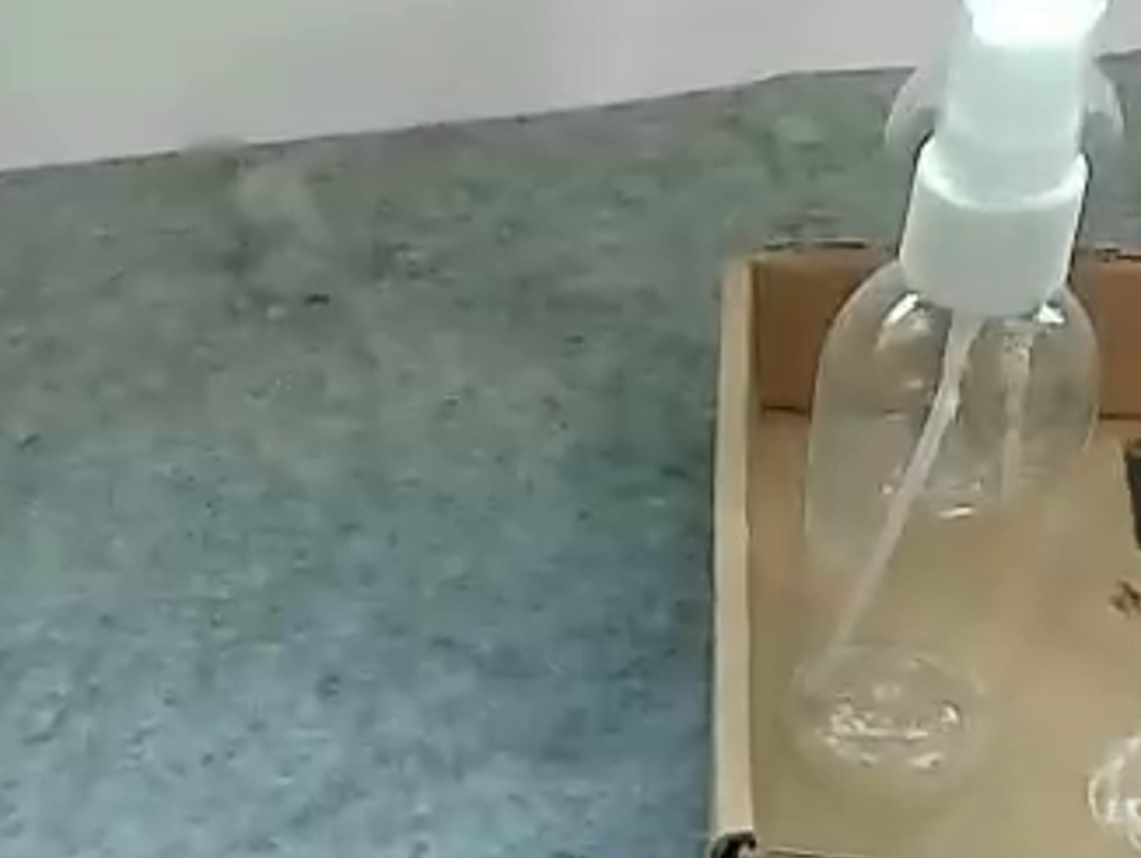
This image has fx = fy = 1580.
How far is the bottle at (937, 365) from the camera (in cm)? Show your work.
Actual size ≈ 4.1 cm
Opposite edges: (829, 329), (1094, 418)
Size in the image = √((1094 − 829)² + (418 − 329)²) = 280 px
Distance from the camera = focal length × actual size / size in the image = 1580 × 4.1 / 280 = 23.1 cm
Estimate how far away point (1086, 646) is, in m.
0.30
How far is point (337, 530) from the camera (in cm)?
33.4
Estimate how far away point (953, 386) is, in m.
0.22
